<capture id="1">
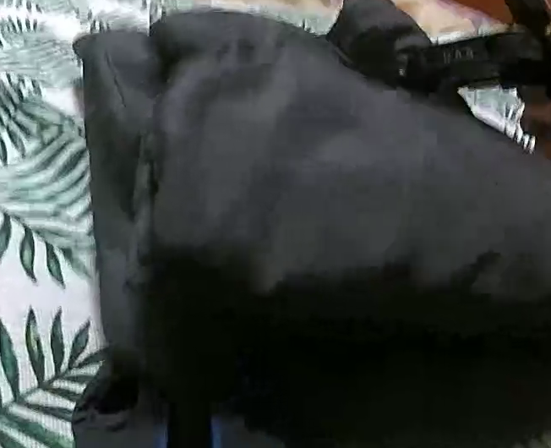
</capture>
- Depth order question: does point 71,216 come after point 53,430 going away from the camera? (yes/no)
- Yes
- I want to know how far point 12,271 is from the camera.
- 170 millimetres or so.
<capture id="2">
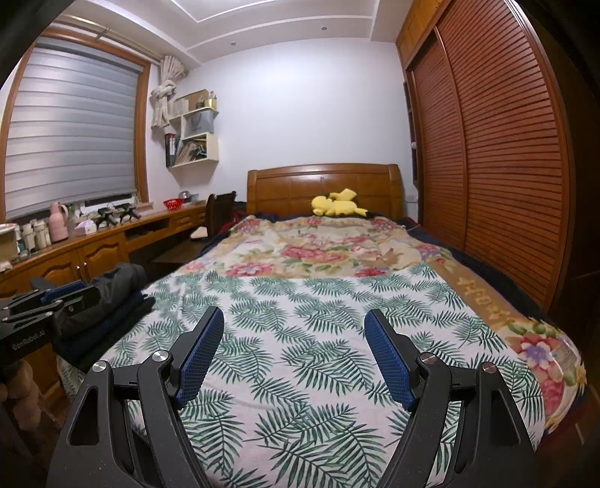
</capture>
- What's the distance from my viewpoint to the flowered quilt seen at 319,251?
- The depth is 1252 millimetres.
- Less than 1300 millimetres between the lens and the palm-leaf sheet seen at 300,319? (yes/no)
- Yes
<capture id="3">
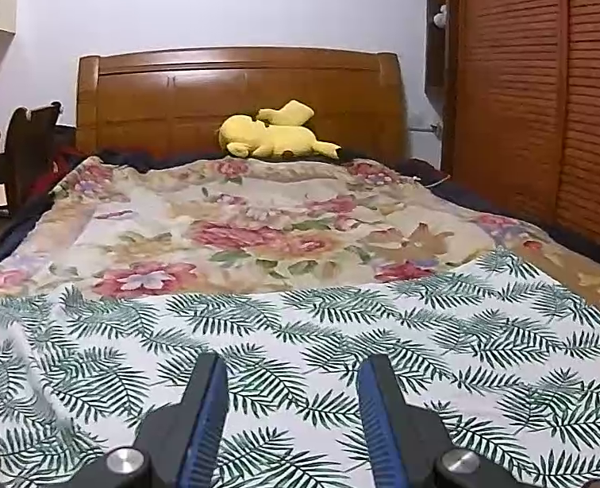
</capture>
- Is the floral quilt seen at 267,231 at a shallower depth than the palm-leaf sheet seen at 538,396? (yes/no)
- No
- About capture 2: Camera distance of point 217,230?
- The camera is 1664 millimetres from point 217,230.
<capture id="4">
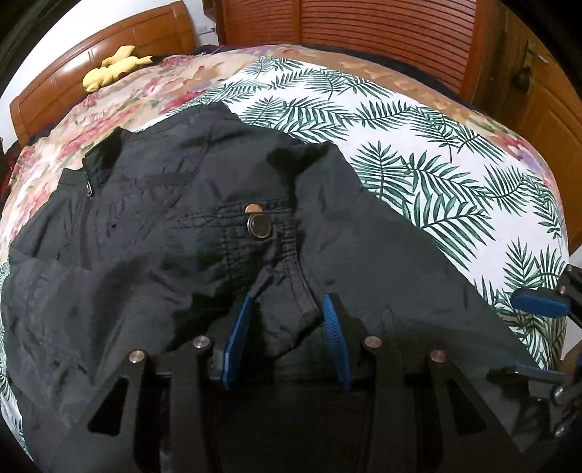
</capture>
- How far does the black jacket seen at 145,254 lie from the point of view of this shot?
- Looks like 130 millimetres.
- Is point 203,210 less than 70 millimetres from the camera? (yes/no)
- No
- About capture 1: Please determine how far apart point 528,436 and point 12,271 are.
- Roughly 211 millimetres.
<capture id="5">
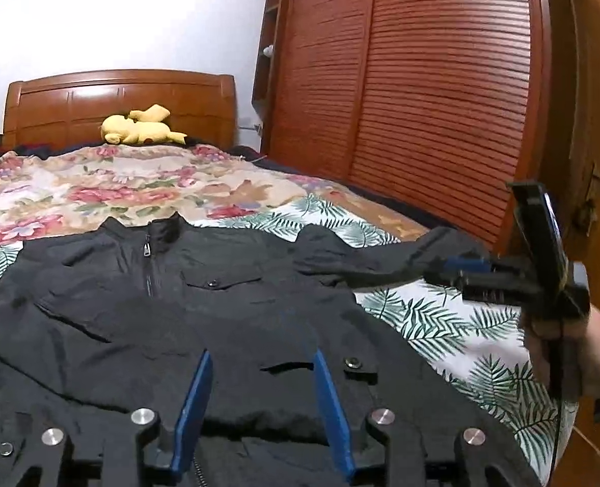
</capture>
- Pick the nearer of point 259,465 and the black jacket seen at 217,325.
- Point 259,465 is closer.
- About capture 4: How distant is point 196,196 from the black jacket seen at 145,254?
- Roughly 59 millimetres in a straight line.
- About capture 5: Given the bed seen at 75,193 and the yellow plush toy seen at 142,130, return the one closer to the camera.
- The bed, by the look of it.
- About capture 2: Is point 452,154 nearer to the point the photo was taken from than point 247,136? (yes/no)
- Yes
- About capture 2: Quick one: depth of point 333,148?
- Depth: 2037 millimetres.
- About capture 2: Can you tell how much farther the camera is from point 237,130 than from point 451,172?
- Point 237,130 is farther by 1033 millimetres.
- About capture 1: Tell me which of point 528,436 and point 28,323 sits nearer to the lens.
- I'd say point 28,323.
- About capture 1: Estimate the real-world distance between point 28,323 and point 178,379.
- ~77 millimetres
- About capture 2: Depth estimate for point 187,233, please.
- Depth: 2019 millimetres.
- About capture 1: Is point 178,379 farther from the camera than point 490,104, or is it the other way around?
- Point 490,104, by depth.
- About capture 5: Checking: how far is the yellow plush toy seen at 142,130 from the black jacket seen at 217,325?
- Roughly 1493 millimetres in a straight line.
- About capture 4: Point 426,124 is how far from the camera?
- Roughly 242 millimetres.
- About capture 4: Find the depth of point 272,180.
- Somewhere near 155 millimetres.
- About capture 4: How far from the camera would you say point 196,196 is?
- Estimated at 158 millimetres.
